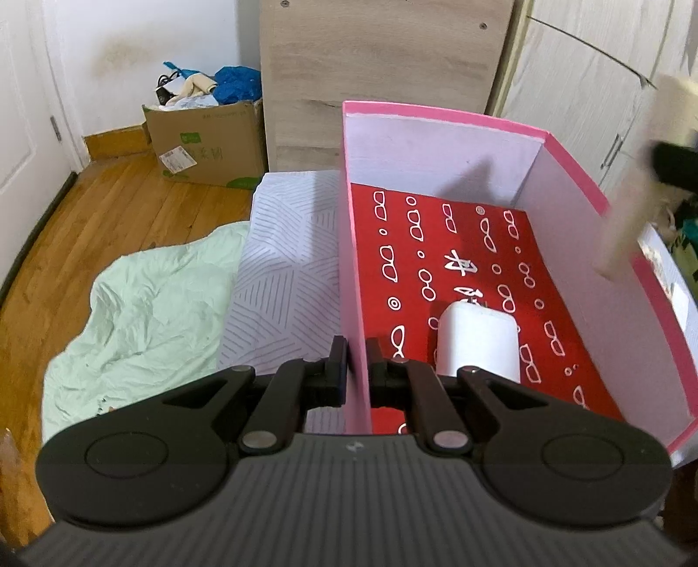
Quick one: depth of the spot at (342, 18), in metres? 0.448 m
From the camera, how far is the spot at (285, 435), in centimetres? 6.1 cm
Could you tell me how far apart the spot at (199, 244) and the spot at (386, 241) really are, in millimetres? 578 mm
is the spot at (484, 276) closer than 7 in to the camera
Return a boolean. false
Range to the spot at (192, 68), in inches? 31.1 in
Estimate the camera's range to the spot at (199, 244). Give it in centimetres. 69.4 cm
